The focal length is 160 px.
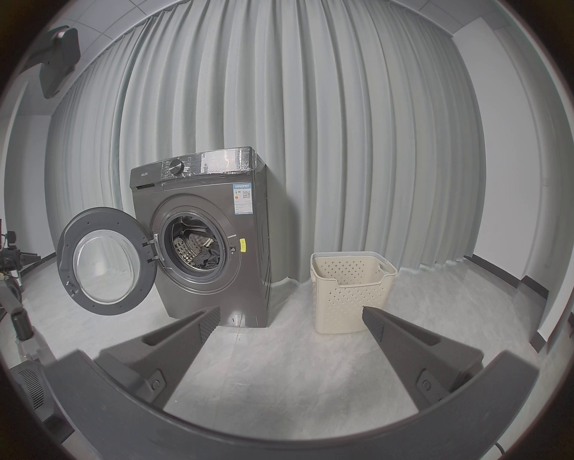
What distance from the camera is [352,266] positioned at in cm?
81.7

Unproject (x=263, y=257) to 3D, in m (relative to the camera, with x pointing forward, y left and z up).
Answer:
(0.714, 0.112, -0.127)

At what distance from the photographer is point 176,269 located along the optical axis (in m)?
0.623

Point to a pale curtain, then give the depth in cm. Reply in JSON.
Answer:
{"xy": [359, 120], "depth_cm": 80.6}

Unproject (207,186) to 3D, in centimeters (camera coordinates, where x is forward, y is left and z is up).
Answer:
(51.8, 28.8, 15.7)

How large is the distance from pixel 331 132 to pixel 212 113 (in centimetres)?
78.5

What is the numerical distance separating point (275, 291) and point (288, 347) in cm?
44.7

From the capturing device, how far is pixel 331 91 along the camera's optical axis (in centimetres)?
75.7

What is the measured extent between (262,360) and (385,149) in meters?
1.375

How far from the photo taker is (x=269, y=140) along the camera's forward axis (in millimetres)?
845

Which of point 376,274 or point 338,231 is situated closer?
point 376,274

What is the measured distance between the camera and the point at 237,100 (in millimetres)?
776

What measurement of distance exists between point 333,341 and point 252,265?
534 millimetres

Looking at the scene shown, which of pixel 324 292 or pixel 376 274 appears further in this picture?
pixel 376 274

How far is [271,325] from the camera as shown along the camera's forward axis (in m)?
0.751

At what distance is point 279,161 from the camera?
921 mm

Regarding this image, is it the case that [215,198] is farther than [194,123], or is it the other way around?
[194,123]

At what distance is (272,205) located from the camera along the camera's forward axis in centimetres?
96.2
